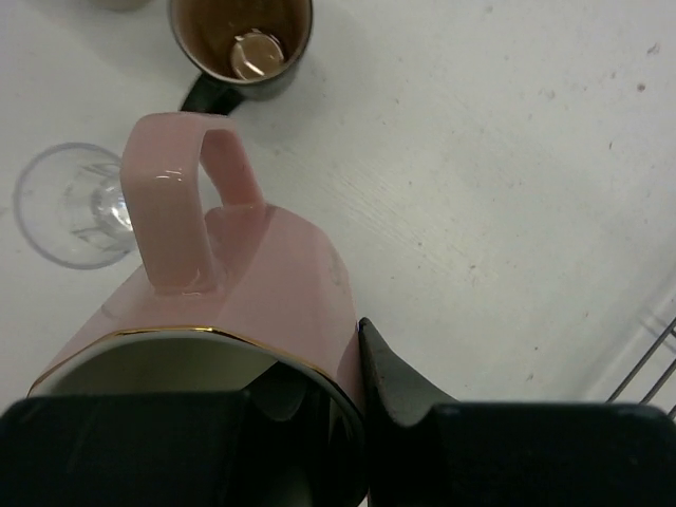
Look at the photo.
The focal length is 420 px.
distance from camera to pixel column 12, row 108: 26.0 centimeters
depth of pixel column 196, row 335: 8.3 centimeters
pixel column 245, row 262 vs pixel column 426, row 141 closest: pixel column 245, row 262
